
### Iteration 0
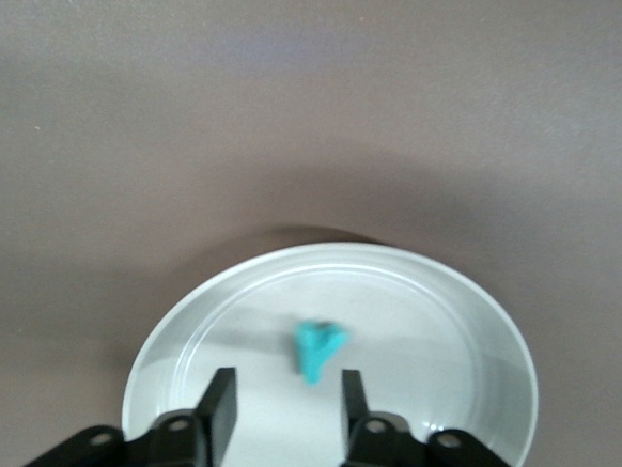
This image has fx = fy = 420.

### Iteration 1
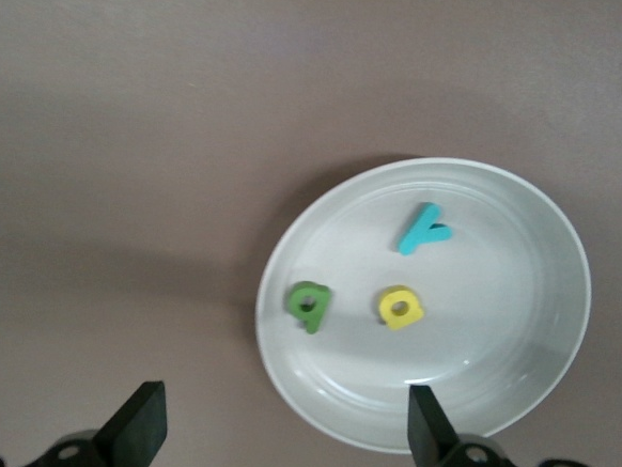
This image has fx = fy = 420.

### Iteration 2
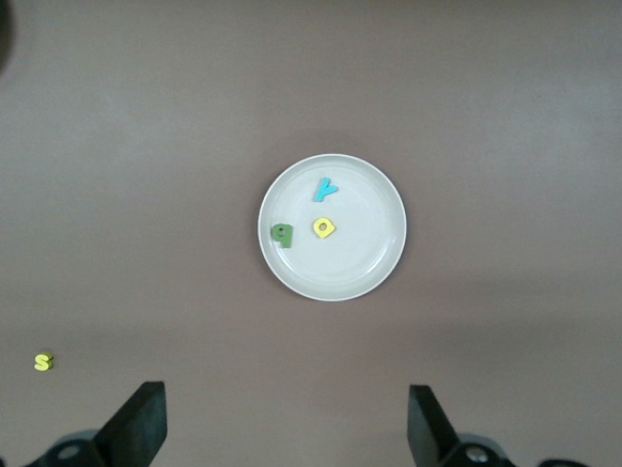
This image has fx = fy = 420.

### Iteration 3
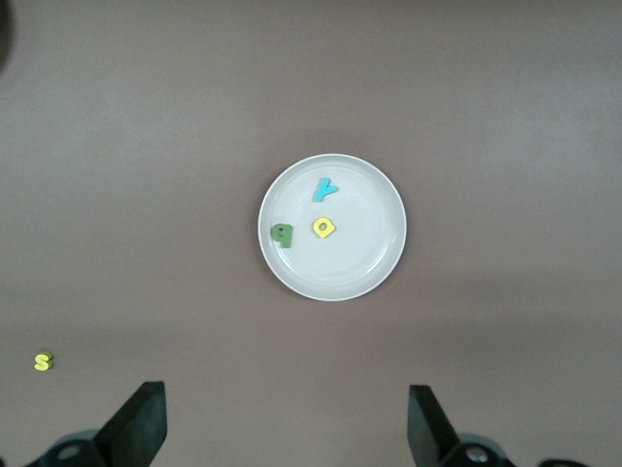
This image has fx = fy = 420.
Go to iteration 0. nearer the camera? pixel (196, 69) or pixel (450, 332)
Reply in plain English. Pixel (196, 69), by the look of it.
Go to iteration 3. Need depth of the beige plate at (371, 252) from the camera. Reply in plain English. That's 57.4 centimeters.
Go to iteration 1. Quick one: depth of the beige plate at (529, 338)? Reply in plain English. 26.2 centimeters.
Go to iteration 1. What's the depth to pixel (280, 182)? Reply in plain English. Estimated at 24.4 centimeters.
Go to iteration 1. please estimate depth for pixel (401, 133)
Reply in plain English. Maybe 23.5 centimeters.
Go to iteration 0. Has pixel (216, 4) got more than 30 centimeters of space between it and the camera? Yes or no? No.
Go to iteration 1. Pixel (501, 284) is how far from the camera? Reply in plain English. About 25.6 centimeters from the camera.
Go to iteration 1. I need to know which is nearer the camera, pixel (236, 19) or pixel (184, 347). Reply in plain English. Pixel (236, 19) is the nearer one.
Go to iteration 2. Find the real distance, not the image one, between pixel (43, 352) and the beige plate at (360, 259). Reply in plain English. Approximately 48.2 centimeters.
